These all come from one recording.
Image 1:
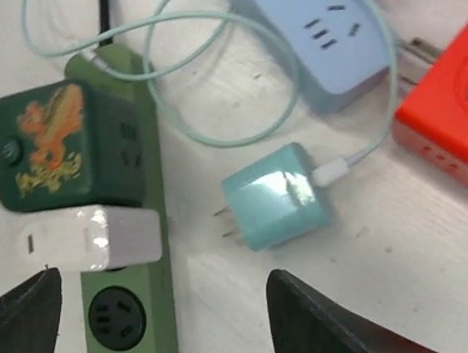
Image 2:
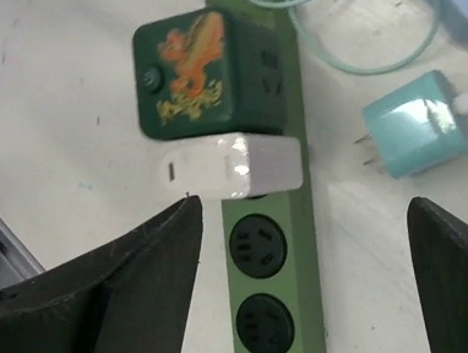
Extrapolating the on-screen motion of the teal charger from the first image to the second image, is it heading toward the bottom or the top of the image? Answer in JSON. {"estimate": "the top"}
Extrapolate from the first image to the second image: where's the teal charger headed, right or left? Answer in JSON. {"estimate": "right"}
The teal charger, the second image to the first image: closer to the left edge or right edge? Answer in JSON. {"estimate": "left edge"}
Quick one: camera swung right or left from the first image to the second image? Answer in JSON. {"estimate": "left"}
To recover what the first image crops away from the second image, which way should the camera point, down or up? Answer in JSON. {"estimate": "down"}
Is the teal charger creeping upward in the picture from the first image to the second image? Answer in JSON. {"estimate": "yes"}
